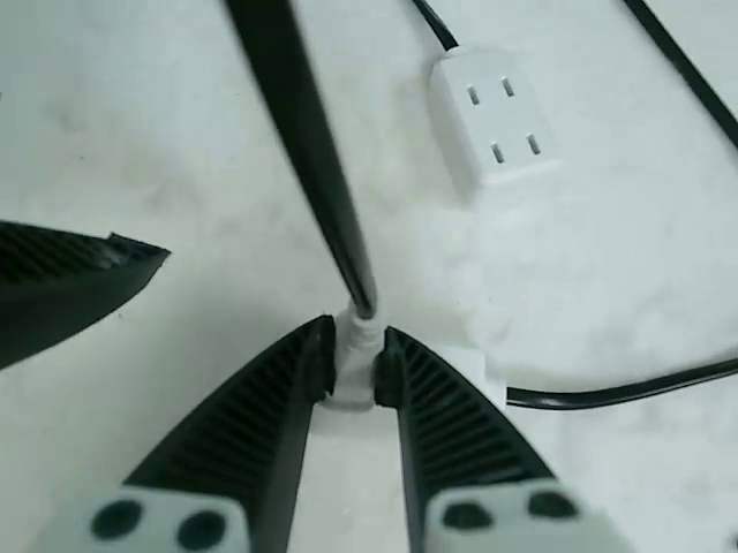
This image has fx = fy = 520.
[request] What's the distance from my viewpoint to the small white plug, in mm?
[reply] 124 mm
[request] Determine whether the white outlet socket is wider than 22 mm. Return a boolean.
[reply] true
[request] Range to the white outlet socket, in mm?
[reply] 165 mm
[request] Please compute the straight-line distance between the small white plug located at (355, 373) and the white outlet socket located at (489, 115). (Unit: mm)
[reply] 94 mm
